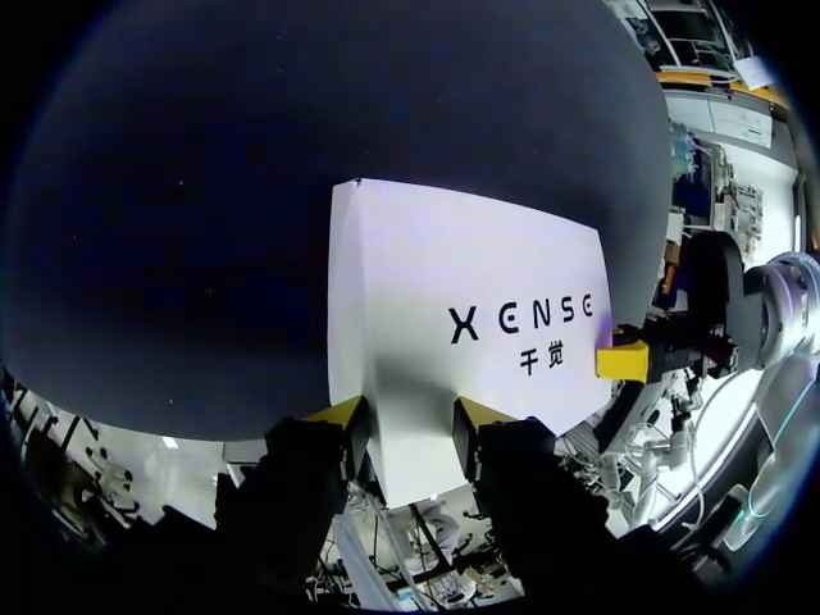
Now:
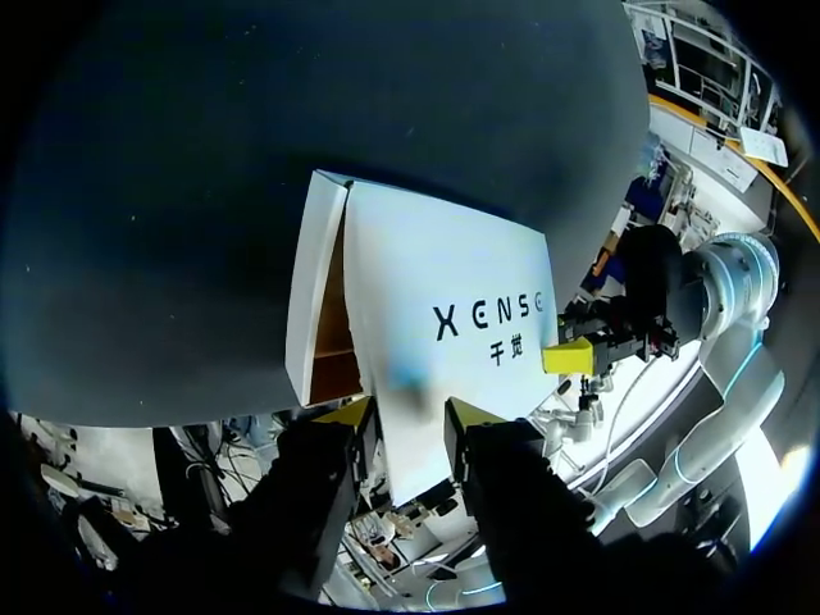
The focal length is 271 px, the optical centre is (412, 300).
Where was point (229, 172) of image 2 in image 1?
[272, 139]
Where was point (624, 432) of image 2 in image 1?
[715, 450]
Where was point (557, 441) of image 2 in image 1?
[653, 471]
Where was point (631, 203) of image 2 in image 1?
[681, 206]
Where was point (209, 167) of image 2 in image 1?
[252, 135]
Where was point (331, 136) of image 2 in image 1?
[364, 106]
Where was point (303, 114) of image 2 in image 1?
[335, 89]
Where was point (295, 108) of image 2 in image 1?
[327, 85]
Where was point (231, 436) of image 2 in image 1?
hidden
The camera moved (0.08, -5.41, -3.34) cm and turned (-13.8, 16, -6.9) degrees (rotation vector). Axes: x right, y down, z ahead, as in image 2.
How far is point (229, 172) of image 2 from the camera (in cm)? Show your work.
In image 1: (272, 139)
Lens distortion: too large to triangulate
Depth by eye ≈ 9.6 cm
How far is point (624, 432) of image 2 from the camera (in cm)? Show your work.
In image 1: (715, 450)
Lens distortion: too large to triangulate
Depth by eye ≈ 315.7 cm
